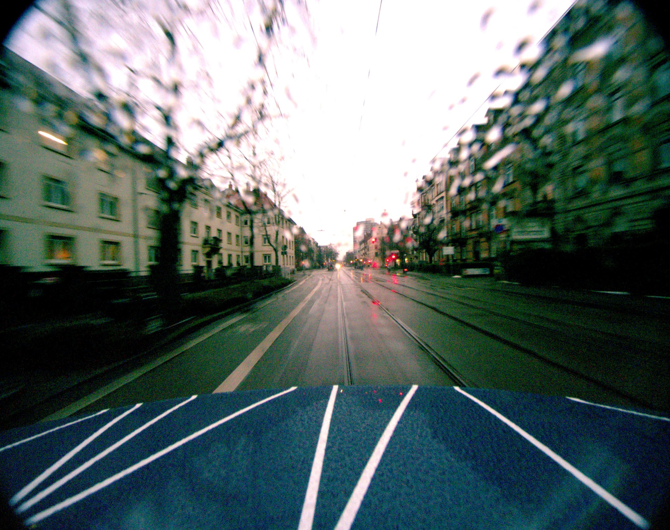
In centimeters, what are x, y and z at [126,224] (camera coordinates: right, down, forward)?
(-1476, -303, 1653)

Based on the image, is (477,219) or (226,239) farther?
(226,239)

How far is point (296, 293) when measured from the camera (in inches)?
564

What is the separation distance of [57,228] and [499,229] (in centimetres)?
2394

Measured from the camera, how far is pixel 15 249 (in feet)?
35.5

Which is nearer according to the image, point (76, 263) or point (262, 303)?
point (262, 303)

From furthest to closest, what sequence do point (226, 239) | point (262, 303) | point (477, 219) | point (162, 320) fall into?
point (226, 239)
point (477, 219)
point (262, 303)
point (162, 320)

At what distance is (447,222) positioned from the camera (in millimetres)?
36762

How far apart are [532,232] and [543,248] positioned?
3.30 m

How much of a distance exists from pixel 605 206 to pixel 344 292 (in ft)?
58.0

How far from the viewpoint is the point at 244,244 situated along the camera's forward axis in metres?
36.8

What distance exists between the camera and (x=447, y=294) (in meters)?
12.3

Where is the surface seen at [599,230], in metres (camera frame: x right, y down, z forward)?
(17.23, -2.41, 15.41)

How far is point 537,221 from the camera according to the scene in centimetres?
1546

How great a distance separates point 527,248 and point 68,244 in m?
27.6

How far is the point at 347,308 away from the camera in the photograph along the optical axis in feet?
29.7

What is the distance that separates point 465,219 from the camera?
105 feet

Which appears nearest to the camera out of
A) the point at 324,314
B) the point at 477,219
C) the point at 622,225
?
the point at 324,314

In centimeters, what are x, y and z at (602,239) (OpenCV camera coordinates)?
(1719, -183, 1517)

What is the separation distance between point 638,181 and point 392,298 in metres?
15.9

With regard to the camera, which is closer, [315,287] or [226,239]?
[315,287]

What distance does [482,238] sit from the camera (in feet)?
87.9

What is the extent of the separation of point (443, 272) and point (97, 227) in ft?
96.6
